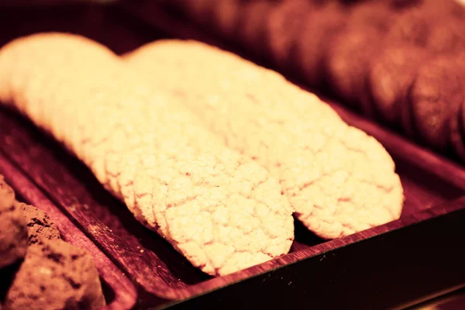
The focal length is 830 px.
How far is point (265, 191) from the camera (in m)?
0.483
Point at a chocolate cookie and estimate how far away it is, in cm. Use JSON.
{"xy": [352, 61], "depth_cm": 62.0}
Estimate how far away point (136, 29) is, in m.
0.770
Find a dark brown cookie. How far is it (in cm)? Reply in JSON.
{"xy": [393, 78], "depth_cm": 58.7}
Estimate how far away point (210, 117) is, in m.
0.553
